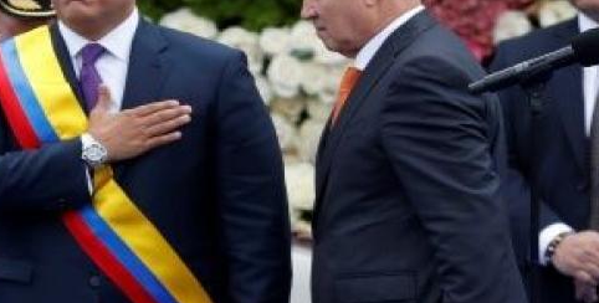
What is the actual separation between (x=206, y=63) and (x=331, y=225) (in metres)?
0.48

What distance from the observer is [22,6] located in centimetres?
1129

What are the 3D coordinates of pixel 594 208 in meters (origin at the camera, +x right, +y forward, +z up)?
(0.72, 12.18, -0.14)

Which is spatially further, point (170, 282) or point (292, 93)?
point (292, 93)

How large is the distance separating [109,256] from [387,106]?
2.14 feet

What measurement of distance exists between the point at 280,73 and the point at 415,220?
4.84 m

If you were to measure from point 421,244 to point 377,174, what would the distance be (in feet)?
0.57

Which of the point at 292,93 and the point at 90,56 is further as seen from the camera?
the point at 292,93

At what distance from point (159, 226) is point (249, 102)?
365mm

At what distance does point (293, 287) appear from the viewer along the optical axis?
13338 mm

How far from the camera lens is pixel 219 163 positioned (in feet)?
32.6

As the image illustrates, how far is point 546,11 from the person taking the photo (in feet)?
47.3

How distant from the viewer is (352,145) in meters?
9.68

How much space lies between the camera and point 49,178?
965 cm

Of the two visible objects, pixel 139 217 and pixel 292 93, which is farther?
pixel 292 93

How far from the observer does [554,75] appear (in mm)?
12396

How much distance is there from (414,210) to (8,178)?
0.81 m

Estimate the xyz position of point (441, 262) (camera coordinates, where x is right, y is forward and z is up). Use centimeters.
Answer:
(27, 934, -21)

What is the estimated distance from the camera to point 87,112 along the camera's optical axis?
992 centimetres

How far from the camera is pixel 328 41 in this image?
9.92m

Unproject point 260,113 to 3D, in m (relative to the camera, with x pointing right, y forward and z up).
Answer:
(-0.08, 10.06, 0.08)
